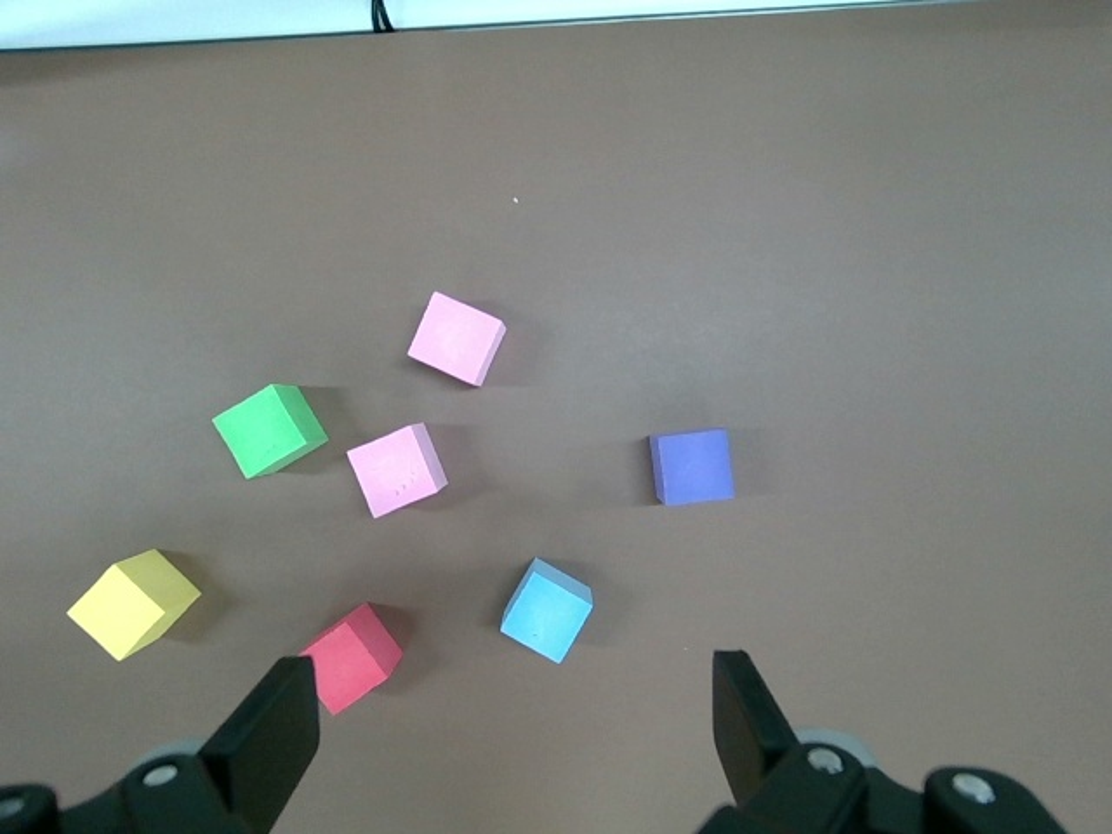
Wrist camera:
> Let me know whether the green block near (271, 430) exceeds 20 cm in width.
Nope.
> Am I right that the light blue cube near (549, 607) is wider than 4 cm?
Yep.
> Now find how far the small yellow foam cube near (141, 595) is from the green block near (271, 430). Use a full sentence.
The estimated distance from the small yellow foam cube near (141, 595) to the green block near (271, 430) is 18.1 cm.
